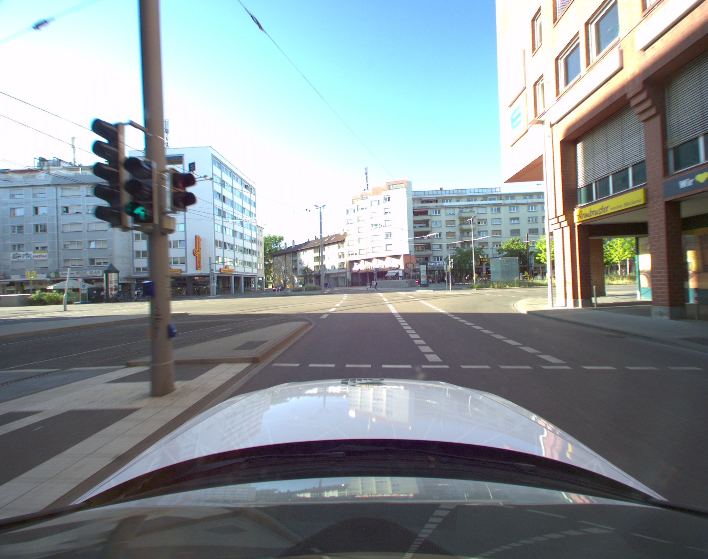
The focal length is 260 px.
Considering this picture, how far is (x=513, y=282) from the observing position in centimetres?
3235

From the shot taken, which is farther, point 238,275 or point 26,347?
point 238,275

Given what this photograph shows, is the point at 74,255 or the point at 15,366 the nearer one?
the point at 15,366

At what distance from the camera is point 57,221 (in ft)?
138

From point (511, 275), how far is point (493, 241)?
79.6ft

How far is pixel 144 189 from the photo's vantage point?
338 cm

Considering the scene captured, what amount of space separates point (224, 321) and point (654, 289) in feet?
50.6

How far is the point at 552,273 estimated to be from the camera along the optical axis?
1221 centimetres

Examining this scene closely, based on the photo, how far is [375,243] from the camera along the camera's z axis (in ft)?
208

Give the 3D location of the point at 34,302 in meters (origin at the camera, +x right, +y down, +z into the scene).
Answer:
(-42.23, 3.11, 34.47)

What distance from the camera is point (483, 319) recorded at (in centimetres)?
1007

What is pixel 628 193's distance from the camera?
30.5ft

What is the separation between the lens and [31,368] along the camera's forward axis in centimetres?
526

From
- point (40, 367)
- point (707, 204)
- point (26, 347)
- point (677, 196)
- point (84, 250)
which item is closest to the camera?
point (40, 367)

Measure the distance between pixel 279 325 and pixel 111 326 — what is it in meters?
8.32

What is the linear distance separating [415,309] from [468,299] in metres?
6.92

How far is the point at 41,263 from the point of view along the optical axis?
42.2m

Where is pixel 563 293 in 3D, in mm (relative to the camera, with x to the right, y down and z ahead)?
(9571, 707, 12429)

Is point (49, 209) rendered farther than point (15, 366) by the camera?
Yes

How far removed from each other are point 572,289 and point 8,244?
238 feet

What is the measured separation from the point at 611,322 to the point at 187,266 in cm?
5155

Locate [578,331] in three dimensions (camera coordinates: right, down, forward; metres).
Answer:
(6.33, 1.52, 7.63)

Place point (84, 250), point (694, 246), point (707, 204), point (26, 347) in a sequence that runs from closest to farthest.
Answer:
point (26, 347), point (707, 204), point (694, 246), point (84, 250)
